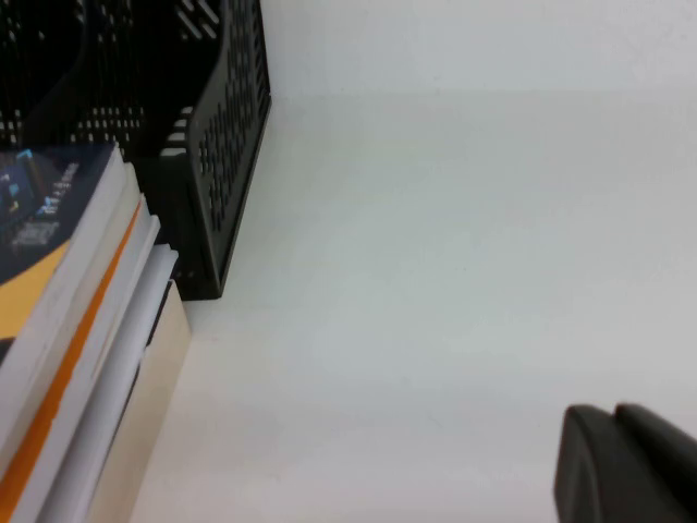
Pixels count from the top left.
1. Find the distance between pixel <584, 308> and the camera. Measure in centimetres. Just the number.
36.6
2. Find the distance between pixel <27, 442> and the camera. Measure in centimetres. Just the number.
22.2
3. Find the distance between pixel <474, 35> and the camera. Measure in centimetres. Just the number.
55.0
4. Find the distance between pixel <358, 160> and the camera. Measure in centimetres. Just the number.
49.4
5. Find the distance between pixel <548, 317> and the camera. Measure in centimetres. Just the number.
36.2
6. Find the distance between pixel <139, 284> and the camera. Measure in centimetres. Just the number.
31.5
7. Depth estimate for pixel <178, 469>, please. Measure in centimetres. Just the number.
29.7
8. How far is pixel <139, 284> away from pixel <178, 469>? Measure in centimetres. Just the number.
8.7
